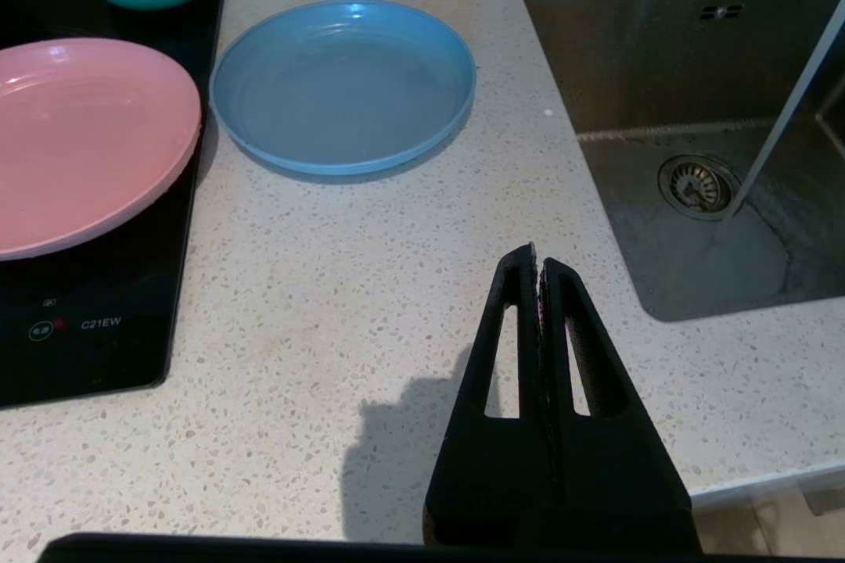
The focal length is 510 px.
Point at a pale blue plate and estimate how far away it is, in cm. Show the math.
Position in the image: (342, 87)
Endpoints: (210, 90), (474, 85)
Size in pixels = sqrt((474 - 210)^2 + (90 - 85)^2) = 264 px
Actual size: about 18.9 cm
Depth = focal length * actual size / size in pixels = 510 * 18.9 / 264 = 36.5 cm
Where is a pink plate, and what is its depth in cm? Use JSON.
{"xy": [91, 100], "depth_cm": 36.3}
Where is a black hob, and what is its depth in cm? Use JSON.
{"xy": [80, 302], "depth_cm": 29.2}
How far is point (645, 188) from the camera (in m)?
0.67
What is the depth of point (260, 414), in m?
0.27
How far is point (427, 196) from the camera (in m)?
0.35
